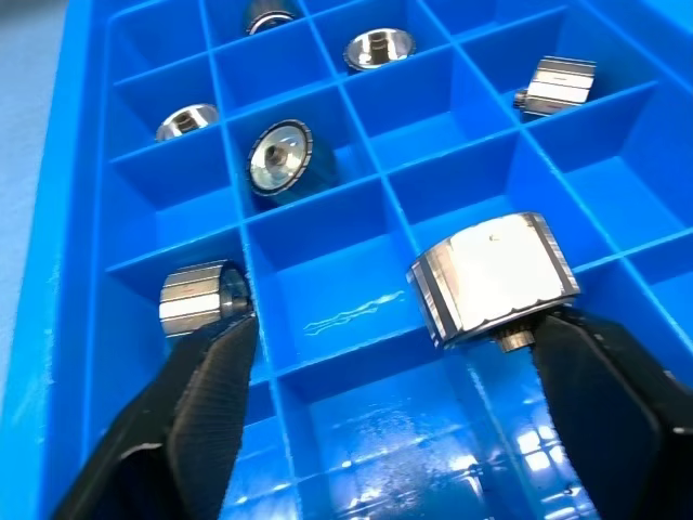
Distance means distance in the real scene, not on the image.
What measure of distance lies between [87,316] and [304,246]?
0.251 ft

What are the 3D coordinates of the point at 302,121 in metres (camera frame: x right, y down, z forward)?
(-0.020, -0.062, 0.184)

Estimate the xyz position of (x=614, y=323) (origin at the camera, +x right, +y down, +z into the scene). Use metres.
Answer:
(0.052, 0.012, 0.082)

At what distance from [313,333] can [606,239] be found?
0.100 m

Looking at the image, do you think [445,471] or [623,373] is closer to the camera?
[623,373]

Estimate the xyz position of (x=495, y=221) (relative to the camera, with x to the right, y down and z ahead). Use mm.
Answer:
(35, -10, 101)

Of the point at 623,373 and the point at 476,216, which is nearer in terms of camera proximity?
the point at 623,373

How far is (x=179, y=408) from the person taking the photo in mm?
65

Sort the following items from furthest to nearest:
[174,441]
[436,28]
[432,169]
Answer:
1. [436,28]
2. [432,169]
3. [174,441]

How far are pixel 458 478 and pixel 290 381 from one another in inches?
2.30

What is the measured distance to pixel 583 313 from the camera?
0.088 metres

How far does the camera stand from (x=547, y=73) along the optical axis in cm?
16.1

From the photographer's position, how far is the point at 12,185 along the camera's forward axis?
0.236 metres

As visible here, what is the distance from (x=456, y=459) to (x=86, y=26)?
24.1 centimetres

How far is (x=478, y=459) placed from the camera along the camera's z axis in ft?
0.418

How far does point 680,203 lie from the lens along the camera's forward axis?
151 mm

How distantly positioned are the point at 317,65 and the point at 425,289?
0.162 metres

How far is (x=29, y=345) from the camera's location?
0.362 ft

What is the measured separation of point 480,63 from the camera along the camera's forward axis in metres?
0.185

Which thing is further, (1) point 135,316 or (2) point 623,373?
(1) point 135,316

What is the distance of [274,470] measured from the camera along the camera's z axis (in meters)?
0.136

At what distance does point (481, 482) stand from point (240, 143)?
0.155 metres

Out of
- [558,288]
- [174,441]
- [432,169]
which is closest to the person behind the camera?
[174,441]
